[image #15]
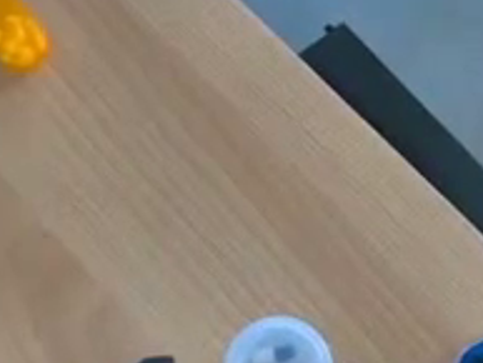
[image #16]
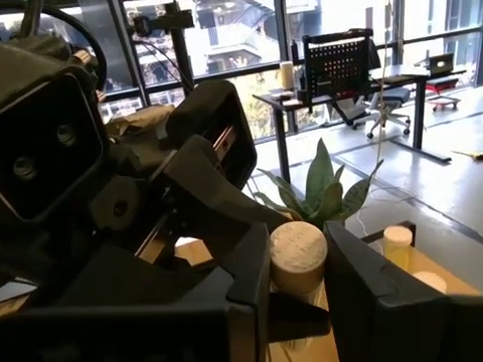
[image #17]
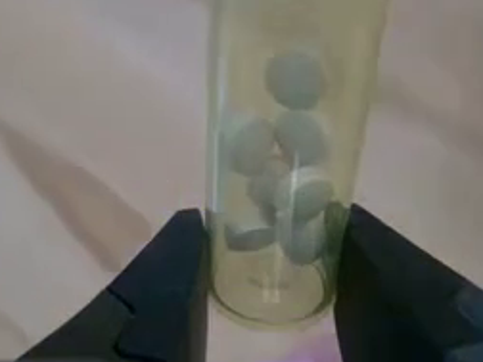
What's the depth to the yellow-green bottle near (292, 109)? ~0.085 m
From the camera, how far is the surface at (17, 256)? ~0.277 m
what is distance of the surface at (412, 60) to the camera ~0.198 m
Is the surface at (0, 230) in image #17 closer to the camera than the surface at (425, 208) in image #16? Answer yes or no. yes
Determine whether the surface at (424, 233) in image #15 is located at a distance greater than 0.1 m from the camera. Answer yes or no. yes
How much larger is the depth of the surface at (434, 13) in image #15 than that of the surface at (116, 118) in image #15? ~1.161 m
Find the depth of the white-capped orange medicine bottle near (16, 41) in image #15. ~0.325 m
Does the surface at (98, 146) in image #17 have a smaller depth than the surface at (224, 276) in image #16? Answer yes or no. no
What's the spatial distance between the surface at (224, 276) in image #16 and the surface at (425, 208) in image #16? ~2.550 m
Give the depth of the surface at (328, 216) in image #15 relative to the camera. ~0.306 m
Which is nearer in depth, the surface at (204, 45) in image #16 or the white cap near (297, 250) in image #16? the white cap near (297, 250) in image #16
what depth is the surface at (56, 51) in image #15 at ~0.337 m
